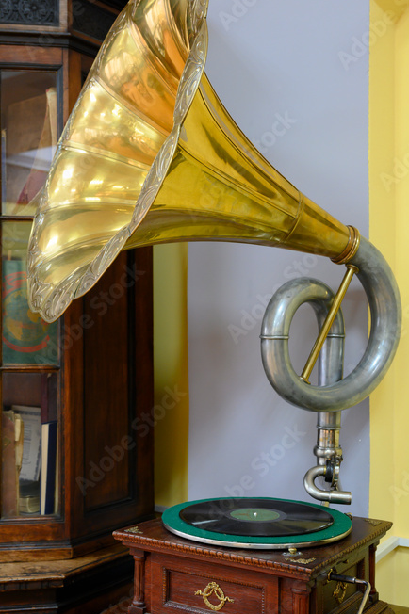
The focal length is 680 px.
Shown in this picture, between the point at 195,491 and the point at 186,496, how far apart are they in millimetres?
53

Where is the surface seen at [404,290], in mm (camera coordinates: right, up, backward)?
(506, 41, -1747)

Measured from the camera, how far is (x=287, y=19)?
1.81 meters

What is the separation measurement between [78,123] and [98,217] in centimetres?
22

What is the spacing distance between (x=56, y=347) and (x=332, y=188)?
0.80 meters

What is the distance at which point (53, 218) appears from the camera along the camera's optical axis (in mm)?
1545

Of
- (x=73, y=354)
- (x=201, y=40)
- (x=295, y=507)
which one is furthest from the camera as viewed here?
(x=73, y=354)

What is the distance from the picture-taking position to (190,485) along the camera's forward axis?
194 cm

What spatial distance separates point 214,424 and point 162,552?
2.38 feet

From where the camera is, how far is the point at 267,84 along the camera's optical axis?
184cm

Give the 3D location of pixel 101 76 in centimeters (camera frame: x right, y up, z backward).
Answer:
(-23, 52, -153)

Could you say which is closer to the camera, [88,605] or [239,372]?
[88,605]

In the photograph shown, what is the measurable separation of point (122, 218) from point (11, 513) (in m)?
0.73

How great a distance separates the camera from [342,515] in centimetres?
132

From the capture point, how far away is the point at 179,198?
1.19 meters

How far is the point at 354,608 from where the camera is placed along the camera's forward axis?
125cm

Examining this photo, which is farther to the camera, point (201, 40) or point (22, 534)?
point (22, 534)

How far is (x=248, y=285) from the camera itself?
186cm

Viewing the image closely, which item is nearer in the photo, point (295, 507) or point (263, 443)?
point (295, 507)

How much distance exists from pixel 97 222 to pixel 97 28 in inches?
20.4

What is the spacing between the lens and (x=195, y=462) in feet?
6.33

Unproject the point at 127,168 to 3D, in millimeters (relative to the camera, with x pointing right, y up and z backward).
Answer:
(-176, 316, -1542)

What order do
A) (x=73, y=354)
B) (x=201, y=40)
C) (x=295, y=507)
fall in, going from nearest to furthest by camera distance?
(x=201, y=40) → (x=295, y=507) → (x=73, y=354)
